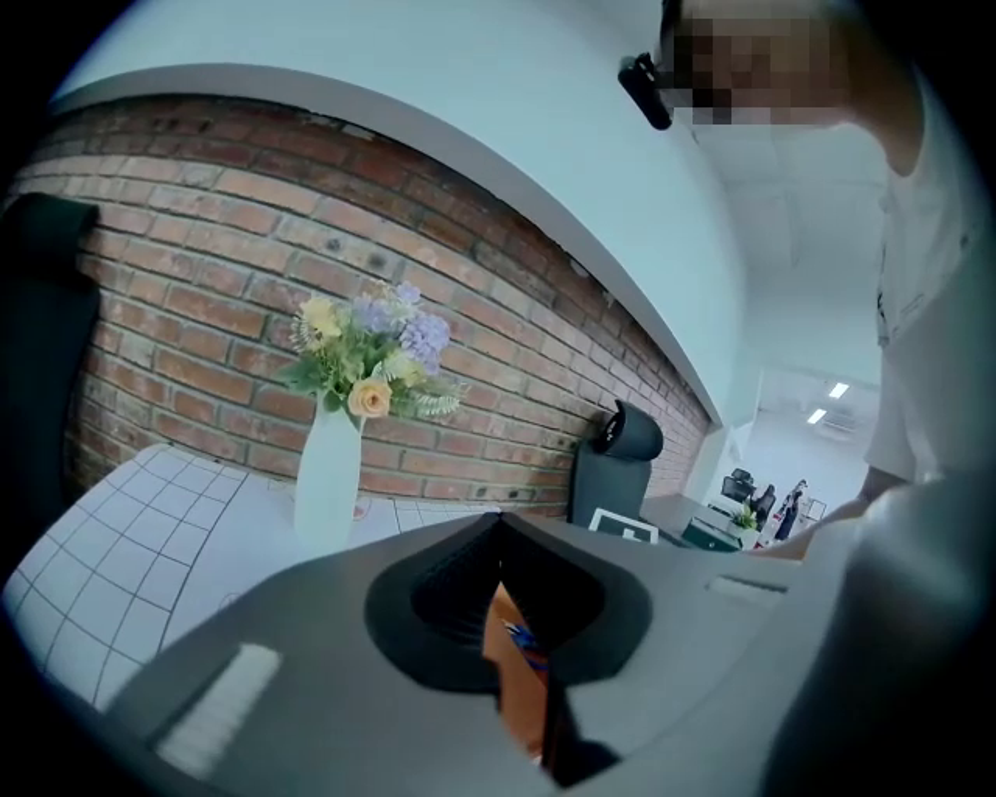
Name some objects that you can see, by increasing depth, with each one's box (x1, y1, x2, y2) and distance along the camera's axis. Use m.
artificial flower bouquet: [277, 283, 462, 428], 0.238 m
white vase: [294, 397, 363, 553], 0.264 m
black office chair: [568, 400, 663, 528], 0.662 m

